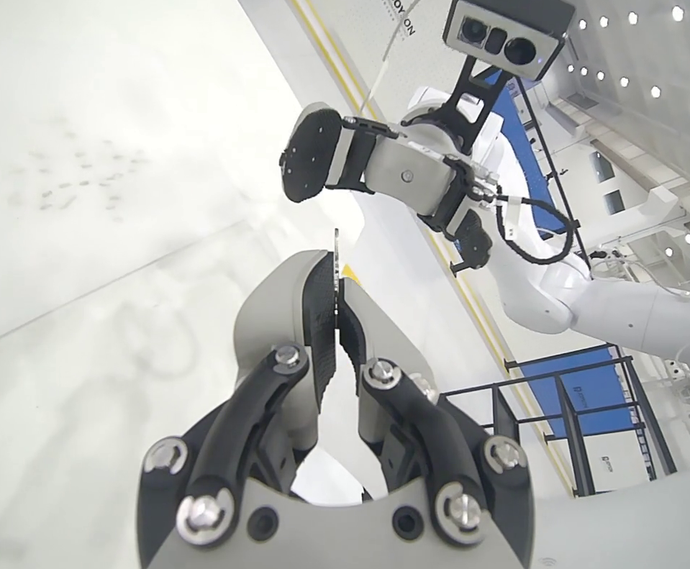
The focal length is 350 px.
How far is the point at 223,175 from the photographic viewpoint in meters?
0.394

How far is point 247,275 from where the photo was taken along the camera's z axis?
38.4cm

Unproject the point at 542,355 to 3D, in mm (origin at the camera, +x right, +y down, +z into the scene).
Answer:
(2352, 846, 4025)

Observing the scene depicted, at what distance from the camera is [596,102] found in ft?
19.304

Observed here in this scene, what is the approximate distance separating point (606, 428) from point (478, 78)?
12.544ft

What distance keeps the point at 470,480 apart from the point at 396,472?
2.5cm

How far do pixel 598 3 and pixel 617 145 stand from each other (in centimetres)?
219.5

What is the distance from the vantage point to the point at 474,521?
0.058 m

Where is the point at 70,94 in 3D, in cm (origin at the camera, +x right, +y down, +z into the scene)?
(-22.5, -15.6, 26.8)

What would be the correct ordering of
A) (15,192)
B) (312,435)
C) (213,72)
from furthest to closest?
(213,72)
(15,192)
(312,435)

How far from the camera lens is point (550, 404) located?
14.295 ft

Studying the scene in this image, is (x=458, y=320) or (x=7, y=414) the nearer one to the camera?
(x=7, y=414)

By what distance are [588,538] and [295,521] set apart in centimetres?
38.0

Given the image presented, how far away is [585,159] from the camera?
571.4 cm

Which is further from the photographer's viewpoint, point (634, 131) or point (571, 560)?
point (634, 131)

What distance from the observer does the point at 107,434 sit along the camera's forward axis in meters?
0.229

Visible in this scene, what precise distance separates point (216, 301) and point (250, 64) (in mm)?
387

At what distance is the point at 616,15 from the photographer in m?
4.709

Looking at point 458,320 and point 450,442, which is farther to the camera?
point 458,320

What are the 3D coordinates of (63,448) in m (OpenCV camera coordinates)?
(-0.177, 0.103, 0.205)

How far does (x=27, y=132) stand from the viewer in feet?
0.767

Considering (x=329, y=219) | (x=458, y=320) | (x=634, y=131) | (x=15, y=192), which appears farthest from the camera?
(x=634, y=131)

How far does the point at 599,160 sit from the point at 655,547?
23.313ft
